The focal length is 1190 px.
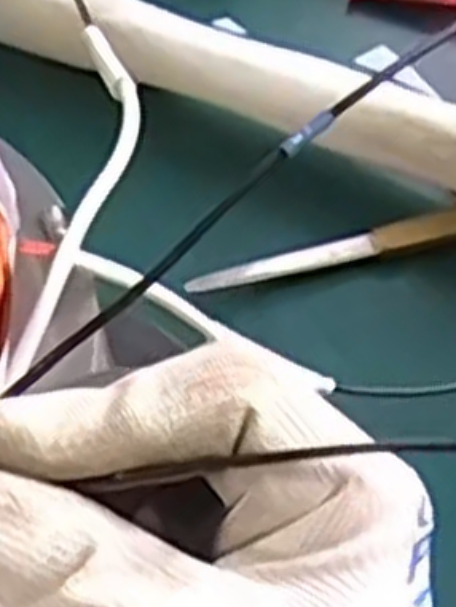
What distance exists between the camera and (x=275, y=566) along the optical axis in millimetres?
209

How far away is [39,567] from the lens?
7.71 inches

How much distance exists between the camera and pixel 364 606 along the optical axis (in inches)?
8.19

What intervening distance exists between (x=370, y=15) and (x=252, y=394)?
0.344 meters

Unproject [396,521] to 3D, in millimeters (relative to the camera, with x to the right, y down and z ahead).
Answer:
(31, 40, 214)

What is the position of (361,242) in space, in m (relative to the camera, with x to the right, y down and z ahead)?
(0.049, -0.022, 0.434)

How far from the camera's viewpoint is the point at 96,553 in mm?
197

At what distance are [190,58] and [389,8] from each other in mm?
104

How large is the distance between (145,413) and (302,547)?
38mm

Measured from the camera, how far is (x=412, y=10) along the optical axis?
0.509 meters

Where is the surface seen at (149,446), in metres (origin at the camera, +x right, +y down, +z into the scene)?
(-0.013, 0.024, 0.199)

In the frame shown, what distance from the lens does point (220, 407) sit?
200 millimetres

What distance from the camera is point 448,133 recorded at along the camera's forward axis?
0.419m

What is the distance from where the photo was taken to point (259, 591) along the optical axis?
0.204 meters

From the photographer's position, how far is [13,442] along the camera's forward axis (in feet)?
0.648
